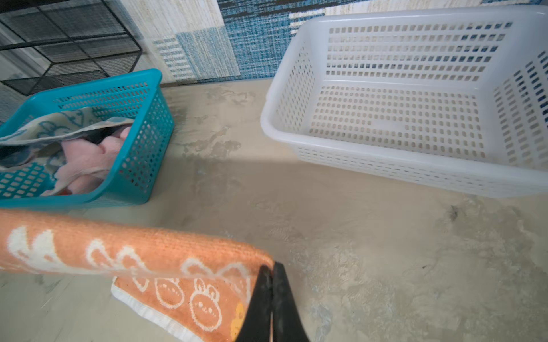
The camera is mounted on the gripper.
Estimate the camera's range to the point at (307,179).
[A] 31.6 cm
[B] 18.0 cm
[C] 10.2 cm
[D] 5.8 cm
[A] 31.6 cm
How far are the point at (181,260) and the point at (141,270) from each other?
2.3 cm
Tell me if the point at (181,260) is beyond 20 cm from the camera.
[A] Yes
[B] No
[B] No
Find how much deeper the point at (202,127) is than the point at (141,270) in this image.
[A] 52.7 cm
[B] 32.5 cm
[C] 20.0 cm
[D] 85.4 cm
[B] 32.5 cm
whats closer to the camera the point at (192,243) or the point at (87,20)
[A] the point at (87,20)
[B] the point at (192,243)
[B] the point at (192,243)
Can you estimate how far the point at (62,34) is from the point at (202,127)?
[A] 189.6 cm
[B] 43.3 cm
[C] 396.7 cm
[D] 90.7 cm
[B] 43.3 cm
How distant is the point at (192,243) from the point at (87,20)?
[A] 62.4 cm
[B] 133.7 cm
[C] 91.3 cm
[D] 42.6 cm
[A] 62.4 cm
